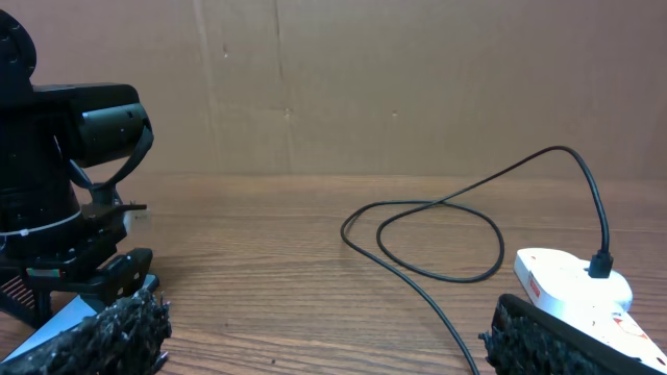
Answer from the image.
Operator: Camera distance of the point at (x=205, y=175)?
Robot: The point at (x=205, y=175) sits about 0.666 m away.
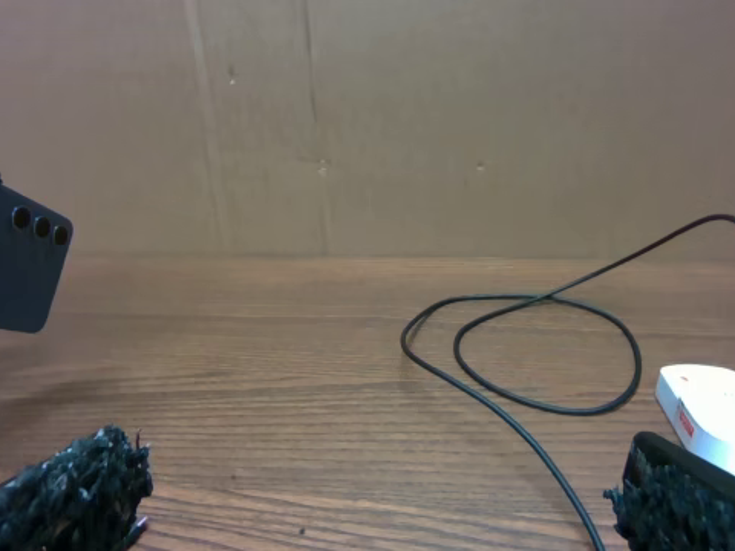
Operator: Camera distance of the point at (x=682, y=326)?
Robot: The point at (x=682, y=326) sits about 0.442 m away.
